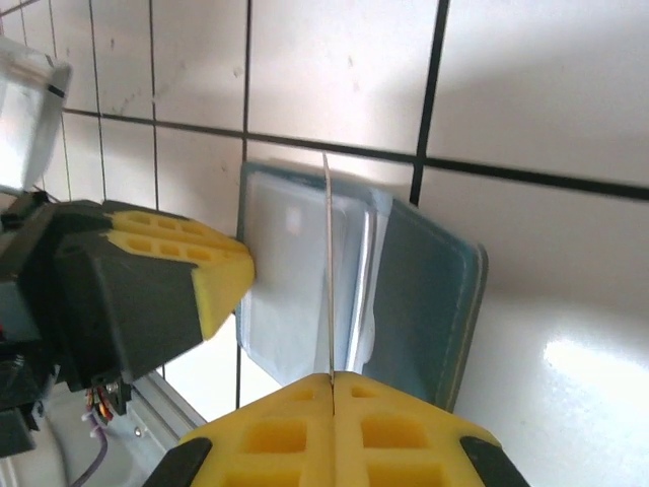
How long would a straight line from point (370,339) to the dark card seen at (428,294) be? 3.3 cm
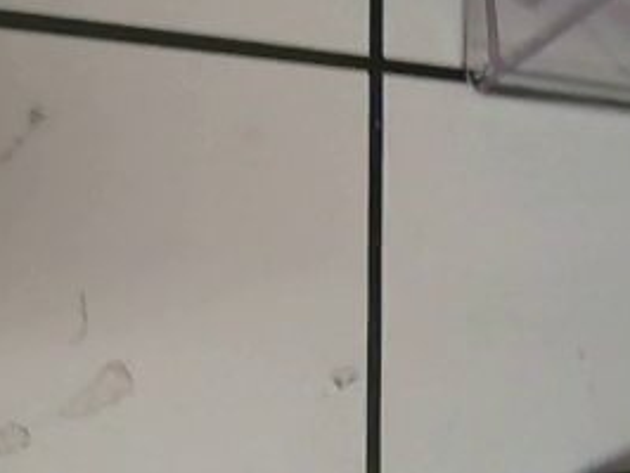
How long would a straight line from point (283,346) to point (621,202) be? 10.9 cm
